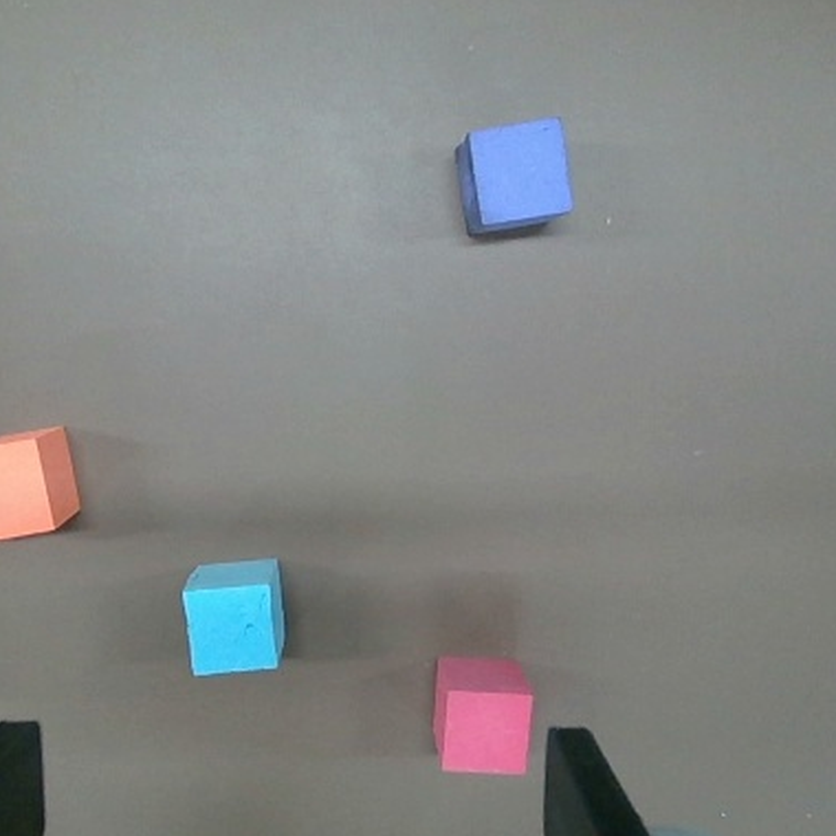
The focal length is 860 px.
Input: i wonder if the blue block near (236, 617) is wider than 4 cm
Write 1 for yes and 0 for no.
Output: 1
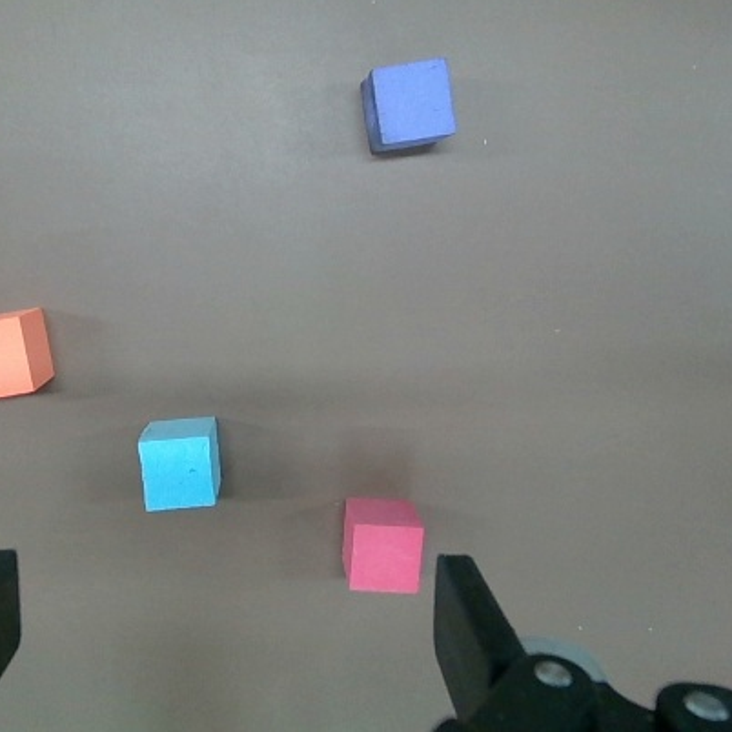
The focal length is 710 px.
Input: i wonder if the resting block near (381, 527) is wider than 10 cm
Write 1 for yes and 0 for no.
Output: 0
